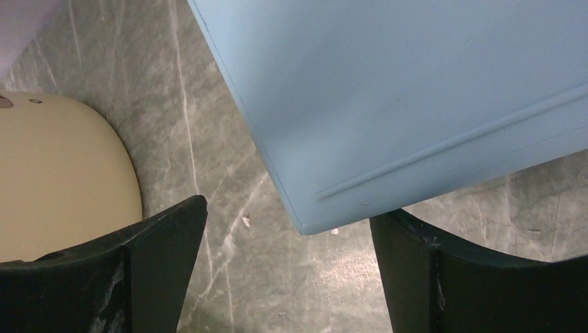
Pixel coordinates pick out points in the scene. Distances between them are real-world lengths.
- What's the length of the vector from pixel [442, 105] to pixel [360, 130]? Reply in plain English.
- Between pixel [442, 105] and pixel [360, 130], the distance is 2.7 cm.
- Could you work out the distance between pixel [512, 122] and pixel [200, 304]? Reply in plain English.
- Measured in 3D, the distance from pixel [512, 122] to pixel [200, 304] is 30.5 cm.
- Pick the farther one: pixel [442, 105] or pixel [200, 304]. Reply in plain English.
- Comparing how far pixel [442, 105] and pixel [200, 304] are from the camera, the farther is pixel [200, 304].
- Camera-to-pixel [282, 182] range? Reply in plain English.
- Measured from the camera, pixel [282, 182] is 12.1 cm away.
- Could you tell me how far apart pixel [412, 257] and pixel [282, 182] really are? Reply in plain English.
- Measured point to point, pixel [412, 257] and pixel [282, 182] are 5.5 cm apart.
